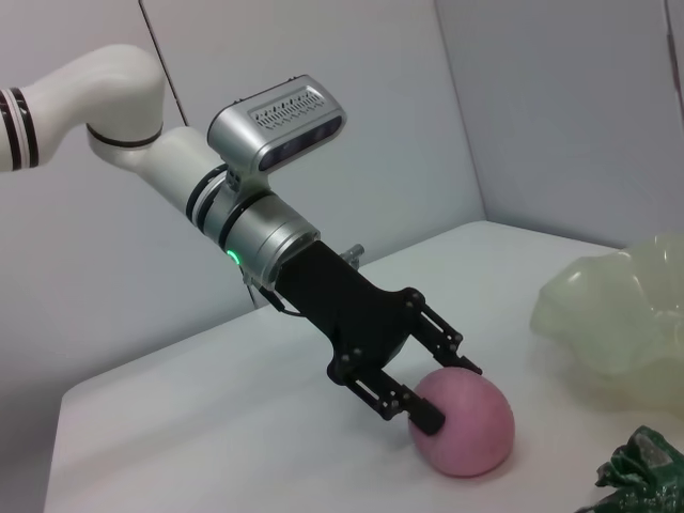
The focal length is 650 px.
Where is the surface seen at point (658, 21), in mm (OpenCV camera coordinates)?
(255, -195, 538)

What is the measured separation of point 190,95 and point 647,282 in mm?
550

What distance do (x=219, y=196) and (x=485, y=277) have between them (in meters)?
0.372

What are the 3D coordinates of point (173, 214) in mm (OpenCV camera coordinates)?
(-219, -55, 809)

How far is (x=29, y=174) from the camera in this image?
740 mm

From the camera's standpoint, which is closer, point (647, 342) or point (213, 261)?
point (647, 342)

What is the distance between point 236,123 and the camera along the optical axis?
39.0cm

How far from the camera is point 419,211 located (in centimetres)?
92.6

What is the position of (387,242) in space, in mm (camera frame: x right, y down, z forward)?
(54, -23, 919)

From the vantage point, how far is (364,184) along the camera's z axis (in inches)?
35.01

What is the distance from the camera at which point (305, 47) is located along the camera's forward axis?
821mm

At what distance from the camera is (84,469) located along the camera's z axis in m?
0.571

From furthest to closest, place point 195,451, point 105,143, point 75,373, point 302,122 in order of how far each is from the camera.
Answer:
point 75,373, point 195,451, point 105,143, point 302,122

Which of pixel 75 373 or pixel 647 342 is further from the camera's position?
pixel 75 373

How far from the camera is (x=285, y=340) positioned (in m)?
0.717

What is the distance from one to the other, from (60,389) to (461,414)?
0.569m

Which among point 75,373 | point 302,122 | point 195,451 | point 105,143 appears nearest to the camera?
point 302,122

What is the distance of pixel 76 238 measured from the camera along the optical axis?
2.537 ft

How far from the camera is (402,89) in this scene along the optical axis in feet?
2.881

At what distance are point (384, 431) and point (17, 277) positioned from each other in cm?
49.9

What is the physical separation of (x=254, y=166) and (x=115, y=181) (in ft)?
1.467

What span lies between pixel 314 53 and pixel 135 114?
0.433m

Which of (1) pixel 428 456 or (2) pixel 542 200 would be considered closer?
(1) pixel 428 456
